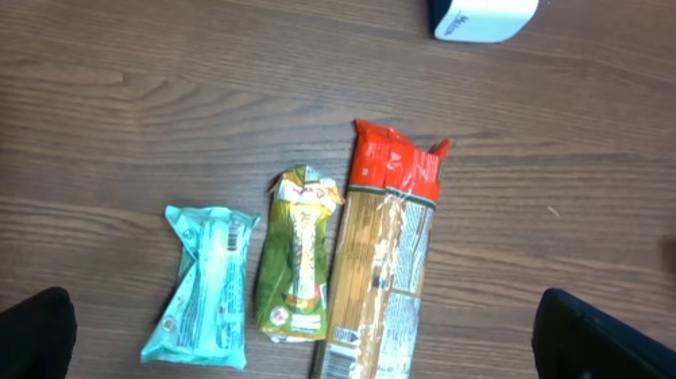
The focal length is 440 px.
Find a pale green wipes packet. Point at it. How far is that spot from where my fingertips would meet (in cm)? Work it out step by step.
Where the fingertips would meet: at (293, 314), depth ≈ 9.5 cm
Pale green wipes packet: at (197, 337), depth ≈ 33.9 cm
Forward = object depth − fingertip depth = 33.9 − 9.5 = 24.4 cm
Right of the fingertips ≈ -7.7 cm
Down from the fingertips ≈ 10.5 cm
Straight-line distance = √(forward² + right² + down²) = √(24.4² + (-7.7)² + 10.5²) = 27.7 cm
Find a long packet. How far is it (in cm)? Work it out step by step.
Location: (363, 366)
Edge pixels: (335, 259), (422, 274)
Apparent size = √((422 − 335)² + (274 − 259)²) = 88 px
Real size ≈ 7.6 cm
Distance = focal length × real size ÷ apparent size = 440 × 7.6 ÷ 88 = 38.0 cm
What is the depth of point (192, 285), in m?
0.348
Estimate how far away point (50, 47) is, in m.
0.393
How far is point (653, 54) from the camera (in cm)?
50.6
